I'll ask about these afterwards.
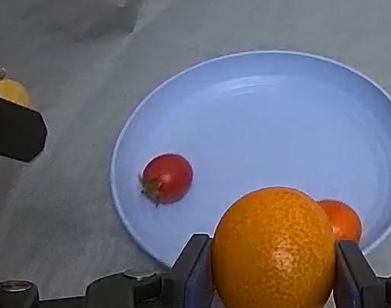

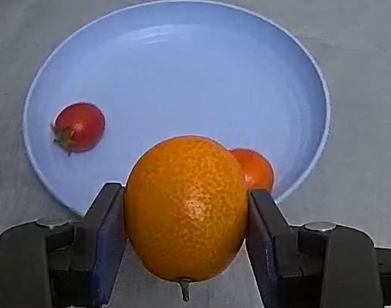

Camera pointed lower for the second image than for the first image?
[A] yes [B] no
[A]
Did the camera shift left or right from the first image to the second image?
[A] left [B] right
[B]
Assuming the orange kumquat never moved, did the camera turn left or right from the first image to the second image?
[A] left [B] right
[B]
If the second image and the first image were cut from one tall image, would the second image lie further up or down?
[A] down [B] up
[A]
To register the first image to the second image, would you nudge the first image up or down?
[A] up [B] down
[A]
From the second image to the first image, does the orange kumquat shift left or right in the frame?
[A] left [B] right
[B]
